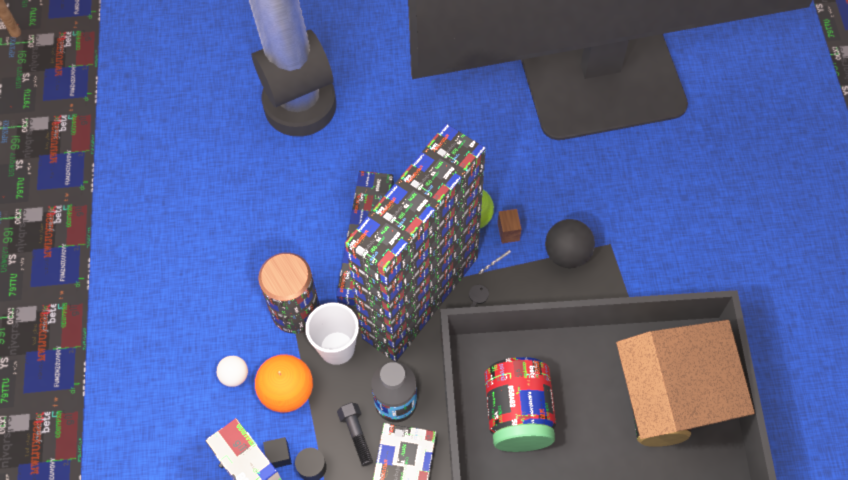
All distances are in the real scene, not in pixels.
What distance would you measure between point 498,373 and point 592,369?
0.149 metres

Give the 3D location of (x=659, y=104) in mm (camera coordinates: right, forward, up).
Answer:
(344, 1593, 198)

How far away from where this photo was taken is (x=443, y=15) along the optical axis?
54.80 inches

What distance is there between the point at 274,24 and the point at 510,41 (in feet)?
1.039

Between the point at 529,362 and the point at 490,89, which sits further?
the point at 490,89

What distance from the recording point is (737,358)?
4.358 feet

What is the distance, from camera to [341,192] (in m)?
1.548

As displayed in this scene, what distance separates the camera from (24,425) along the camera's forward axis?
7.706ft

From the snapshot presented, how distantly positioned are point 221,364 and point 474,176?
0.419 meters

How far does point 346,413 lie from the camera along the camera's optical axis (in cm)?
138.0

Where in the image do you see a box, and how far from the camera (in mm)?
[418, 242], 1215 mm

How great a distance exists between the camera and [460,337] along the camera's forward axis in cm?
144.6

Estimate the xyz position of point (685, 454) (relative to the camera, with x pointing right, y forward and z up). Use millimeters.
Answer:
(329, 1374, -270)

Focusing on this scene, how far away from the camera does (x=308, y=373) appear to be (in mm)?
1380

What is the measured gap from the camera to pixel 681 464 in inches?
53.86

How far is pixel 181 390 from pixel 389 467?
0.296 meters

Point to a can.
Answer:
(288, 291)

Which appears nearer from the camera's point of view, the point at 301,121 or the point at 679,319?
the point at 679,319

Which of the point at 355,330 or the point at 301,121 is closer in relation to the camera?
the point at 355,330
